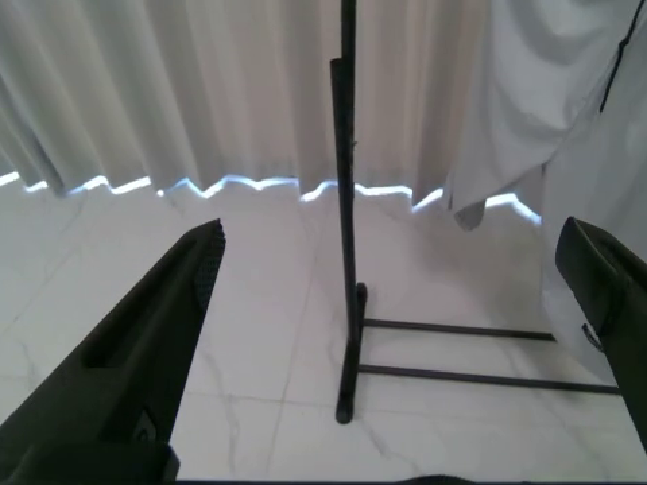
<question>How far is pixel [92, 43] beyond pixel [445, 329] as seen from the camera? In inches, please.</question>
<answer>~7.6 inches.</answer>
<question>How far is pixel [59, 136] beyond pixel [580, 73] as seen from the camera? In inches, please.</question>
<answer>~39.7 inches.</answer>
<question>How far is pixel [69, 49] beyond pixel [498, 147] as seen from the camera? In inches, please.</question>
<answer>~25.8 inches.</answer>
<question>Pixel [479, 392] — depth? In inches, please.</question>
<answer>~41.2 inches.</answer>
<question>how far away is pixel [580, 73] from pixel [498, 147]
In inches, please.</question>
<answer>~6.9 inches.</answer>
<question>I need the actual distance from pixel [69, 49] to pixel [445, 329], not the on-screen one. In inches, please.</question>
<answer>~55.7 inches.</answer>
